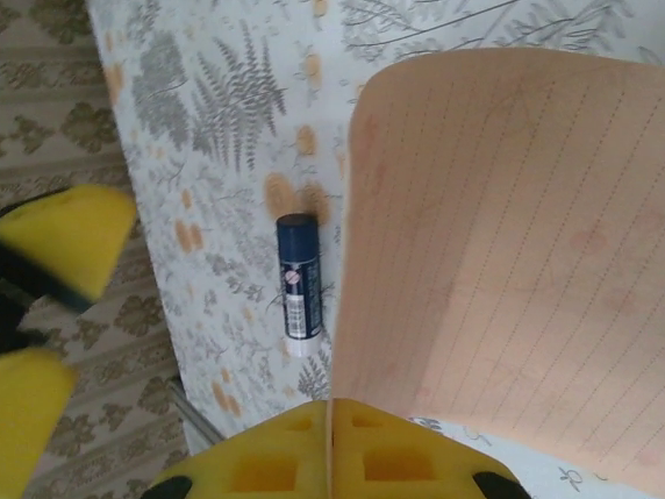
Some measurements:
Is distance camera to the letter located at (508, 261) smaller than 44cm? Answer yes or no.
Yes
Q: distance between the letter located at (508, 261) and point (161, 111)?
Just about 38.4cm.
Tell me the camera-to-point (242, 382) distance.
47.8cm or so.
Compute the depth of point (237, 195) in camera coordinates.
Around 36.8cm.
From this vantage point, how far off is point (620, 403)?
About 16.8cm from the camera.
